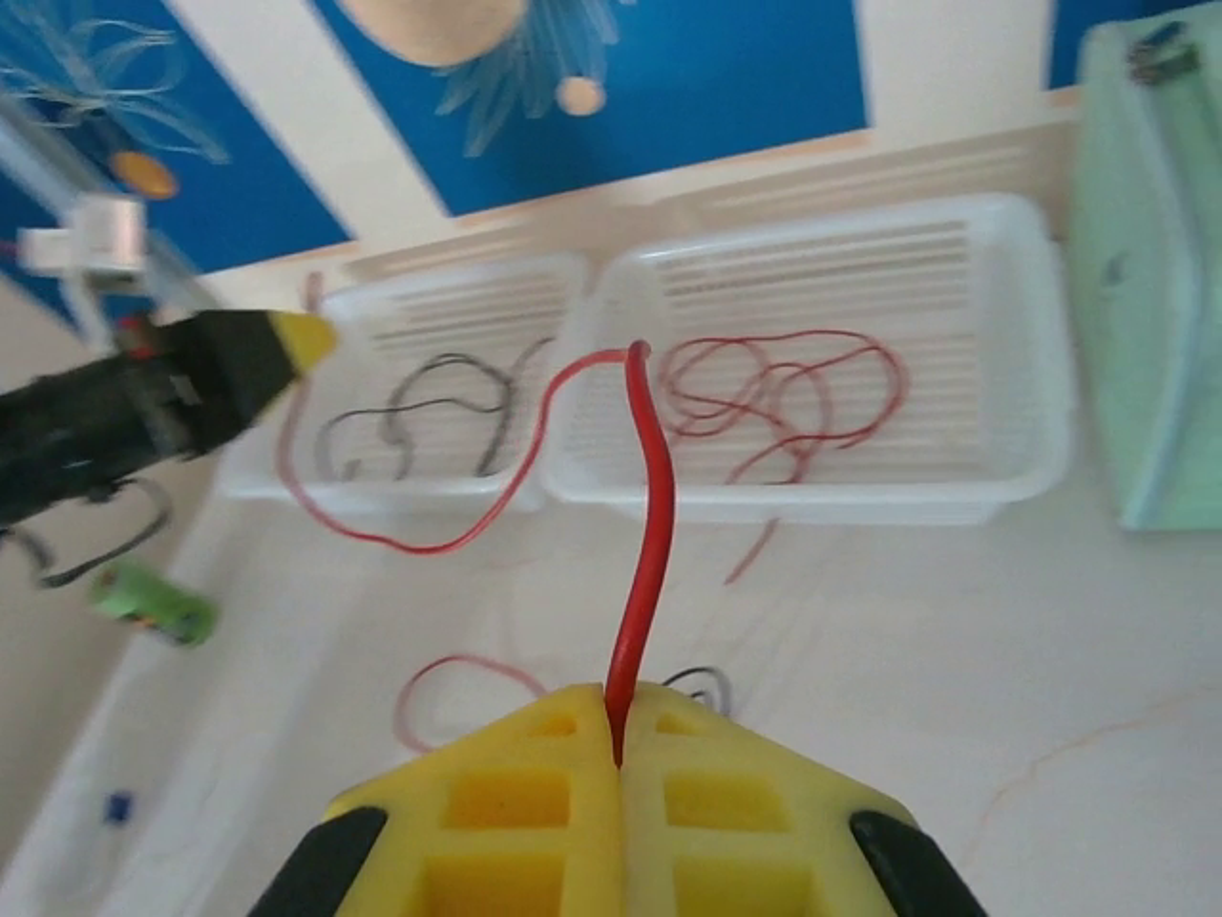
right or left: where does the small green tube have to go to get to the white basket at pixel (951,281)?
right
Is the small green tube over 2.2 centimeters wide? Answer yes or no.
yes
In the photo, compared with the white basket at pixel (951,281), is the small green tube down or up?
down
